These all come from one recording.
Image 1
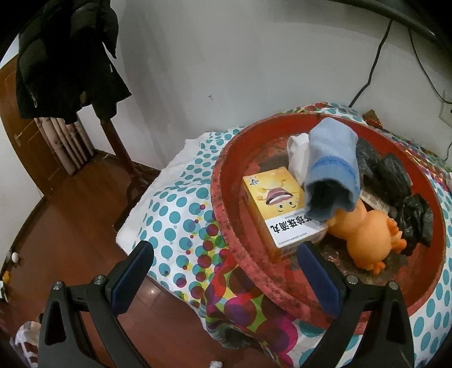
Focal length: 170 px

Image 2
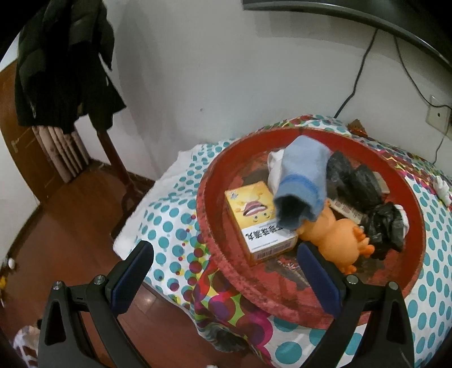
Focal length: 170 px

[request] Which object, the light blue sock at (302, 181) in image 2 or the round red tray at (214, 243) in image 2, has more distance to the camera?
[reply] round red tray
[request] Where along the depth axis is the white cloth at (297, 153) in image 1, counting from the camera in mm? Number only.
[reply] 183
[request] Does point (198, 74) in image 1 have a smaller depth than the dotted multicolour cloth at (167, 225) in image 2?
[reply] No
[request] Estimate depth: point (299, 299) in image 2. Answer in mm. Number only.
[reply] 132
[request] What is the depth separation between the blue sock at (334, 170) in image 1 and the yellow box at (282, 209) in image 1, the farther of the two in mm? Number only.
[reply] 50
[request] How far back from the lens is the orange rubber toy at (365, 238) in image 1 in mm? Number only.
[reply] 103
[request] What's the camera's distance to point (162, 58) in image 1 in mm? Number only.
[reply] 501
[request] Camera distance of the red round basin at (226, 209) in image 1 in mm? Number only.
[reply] 153
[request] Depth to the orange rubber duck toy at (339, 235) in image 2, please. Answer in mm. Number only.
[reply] 127
